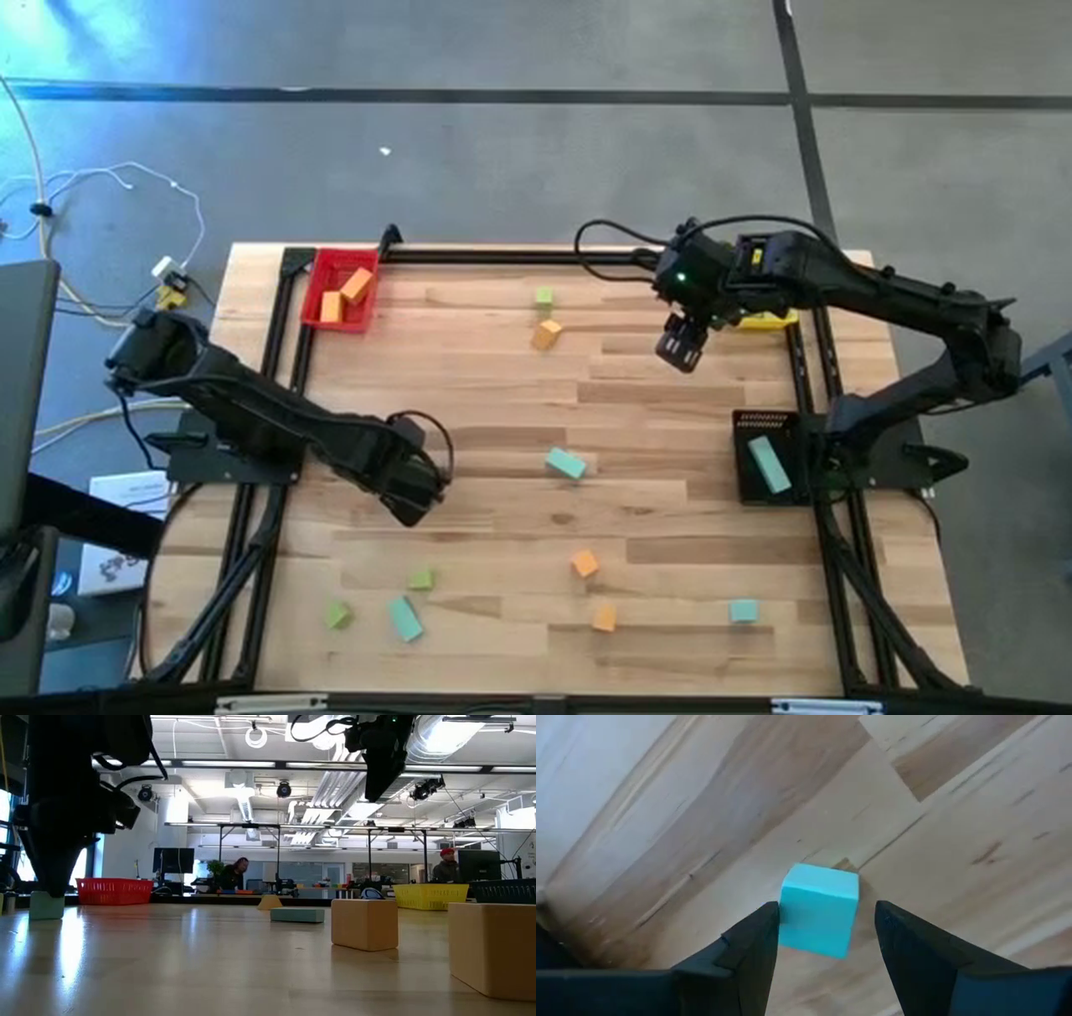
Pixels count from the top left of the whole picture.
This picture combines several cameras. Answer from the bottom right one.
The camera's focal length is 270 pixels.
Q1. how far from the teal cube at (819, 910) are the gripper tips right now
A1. About 7 mm

